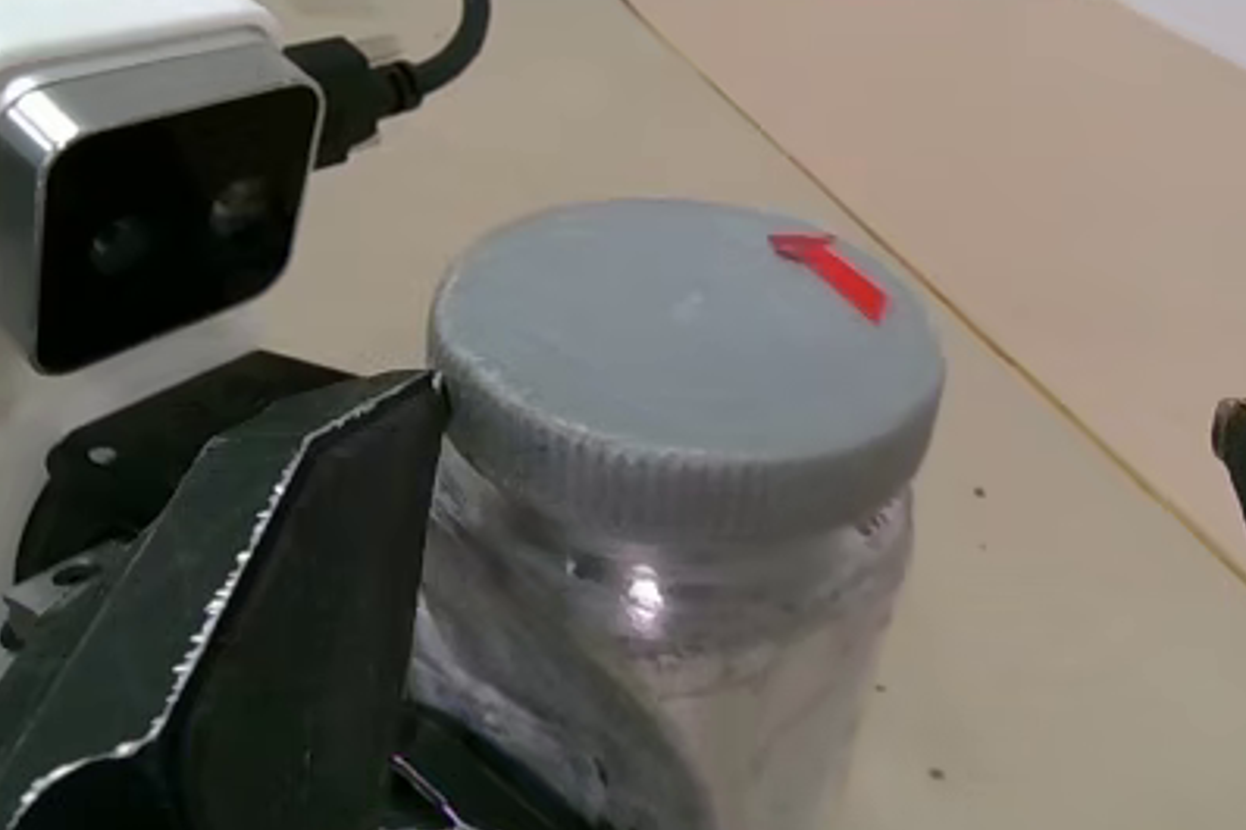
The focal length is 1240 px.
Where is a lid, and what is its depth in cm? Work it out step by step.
Position in the image: (665, 368)
Endpoints: (442, 369), (943, 369)
Span in pixels = 943 - 442 = 501 px
Real span ≈ 4.7 cm
Depth = focal length × real span / span in pixels = 1240 × 4.7 / 501 = 11.6 cm
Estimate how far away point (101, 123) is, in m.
0.141
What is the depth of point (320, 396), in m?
0.086
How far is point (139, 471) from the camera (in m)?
0.173
